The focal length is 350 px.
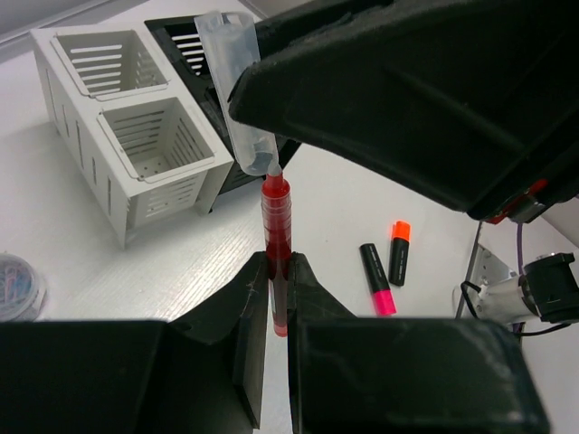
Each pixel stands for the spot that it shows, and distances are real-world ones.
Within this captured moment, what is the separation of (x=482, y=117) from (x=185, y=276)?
370 millimetres

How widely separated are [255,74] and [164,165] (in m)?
0.388

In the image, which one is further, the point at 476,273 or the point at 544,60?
the point at 476,273

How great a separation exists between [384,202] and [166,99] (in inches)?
14.97

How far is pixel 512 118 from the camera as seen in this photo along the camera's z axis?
0.093m

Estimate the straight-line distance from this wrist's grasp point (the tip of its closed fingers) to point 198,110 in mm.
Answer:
255

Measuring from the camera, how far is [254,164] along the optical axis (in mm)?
101

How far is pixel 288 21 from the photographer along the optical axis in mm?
80

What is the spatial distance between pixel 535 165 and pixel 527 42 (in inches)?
1.28

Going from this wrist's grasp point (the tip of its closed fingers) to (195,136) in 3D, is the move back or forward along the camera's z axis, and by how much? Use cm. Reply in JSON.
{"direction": "forward", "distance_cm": 20.3}

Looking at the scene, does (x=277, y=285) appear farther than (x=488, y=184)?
Yes

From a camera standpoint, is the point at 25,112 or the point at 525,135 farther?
the point at 25,112

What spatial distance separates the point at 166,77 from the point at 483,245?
1.909 feet

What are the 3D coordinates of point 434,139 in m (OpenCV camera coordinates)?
(0.038, -0.022, 0.095)

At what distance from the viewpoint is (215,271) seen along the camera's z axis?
1.389 feet

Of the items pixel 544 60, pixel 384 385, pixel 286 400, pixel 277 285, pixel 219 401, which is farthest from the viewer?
pixel 286 400

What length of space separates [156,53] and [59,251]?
228mm

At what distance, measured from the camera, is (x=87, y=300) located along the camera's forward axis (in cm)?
35.6

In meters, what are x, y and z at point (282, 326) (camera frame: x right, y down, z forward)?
(-0.005, 0.051, 0.172)

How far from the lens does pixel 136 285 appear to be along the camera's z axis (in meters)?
0.381

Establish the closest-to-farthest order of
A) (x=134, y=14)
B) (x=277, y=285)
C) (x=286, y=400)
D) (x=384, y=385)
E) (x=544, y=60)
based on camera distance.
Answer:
(x=384, y=385), (x=544, y=60), (x=277, y=285), (x=286, y=400), (x=134, y=14)

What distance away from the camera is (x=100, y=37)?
1.140 feet

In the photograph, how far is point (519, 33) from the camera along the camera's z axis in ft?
0.267

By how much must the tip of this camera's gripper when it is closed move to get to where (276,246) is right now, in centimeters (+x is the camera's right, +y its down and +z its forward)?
(0.0, -0.7, -1.6)

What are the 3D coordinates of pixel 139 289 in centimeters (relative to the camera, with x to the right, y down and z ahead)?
(-16.4, 7.4, 38.0)

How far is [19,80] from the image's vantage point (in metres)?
0.422

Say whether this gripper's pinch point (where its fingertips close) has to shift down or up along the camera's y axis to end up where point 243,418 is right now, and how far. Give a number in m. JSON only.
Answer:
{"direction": "down", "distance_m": 0.029}
